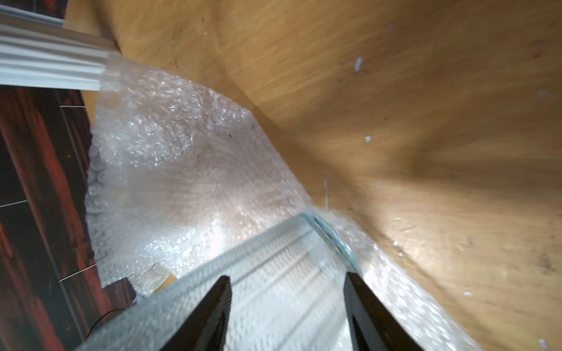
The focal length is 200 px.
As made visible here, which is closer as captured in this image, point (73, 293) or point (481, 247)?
point (481, 247)

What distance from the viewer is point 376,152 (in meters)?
0.133

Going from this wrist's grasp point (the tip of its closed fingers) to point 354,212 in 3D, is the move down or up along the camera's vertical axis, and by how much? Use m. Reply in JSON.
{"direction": "up", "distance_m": 0.023}

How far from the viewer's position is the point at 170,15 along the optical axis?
23.3 cm

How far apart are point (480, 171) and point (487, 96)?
0.035m

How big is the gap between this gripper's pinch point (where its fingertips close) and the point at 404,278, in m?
0.097

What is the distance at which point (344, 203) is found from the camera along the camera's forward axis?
0.154 m

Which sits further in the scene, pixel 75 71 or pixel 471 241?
pixel 75 71

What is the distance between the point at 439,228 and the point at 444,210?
0.038 feet

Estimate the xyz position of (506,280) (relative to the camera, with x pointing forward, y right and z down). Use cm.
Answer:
(10.8, 12.3, 5.4)

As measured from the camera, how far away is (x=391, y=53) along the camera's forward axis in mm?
116

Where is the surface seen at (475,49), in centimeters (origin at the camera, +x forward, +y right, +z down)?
(9.6, 9.4, -5.7)

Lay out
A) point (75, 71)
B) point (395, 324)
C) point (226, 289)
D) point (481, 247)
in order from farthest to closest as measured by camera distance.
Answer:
point (75, 71)
point (481, 247)
point (226, 289)
point (395, 324)

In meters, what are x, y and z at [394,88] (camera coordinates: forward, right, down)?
(0.119, 0.067, -0.048)

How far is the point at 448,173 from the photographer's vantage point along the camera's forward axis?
0.113 meters

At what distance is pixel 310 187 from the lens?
6.65 inches

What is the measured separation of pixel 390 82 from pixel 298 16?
0.081 meters

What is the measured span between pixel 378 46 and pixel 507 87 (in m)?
0.065

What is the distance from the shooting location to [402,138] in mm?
122

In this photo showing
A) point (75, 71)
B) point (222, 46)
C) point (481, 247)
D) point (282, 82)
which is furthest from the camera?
point (75, 71)

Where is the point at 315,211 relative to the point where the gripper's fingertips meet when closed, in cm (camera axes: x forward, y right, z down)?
(7.6, 2.8, -2.0)

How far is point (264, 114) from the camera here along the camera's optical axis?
180 millimetres

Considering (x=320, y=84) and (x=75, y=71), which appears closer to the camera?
(x=320, y=84)

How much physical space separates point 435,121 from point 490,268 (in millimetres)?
83

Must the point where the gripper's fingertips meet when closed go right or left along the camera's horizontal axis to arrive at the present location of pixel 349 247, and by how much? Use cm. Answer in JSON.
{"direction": "right", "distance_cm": 5.2}

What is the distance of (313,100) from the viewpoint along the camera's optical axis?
15.1 centimetres

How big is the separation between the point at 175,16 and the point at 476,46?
278 mm
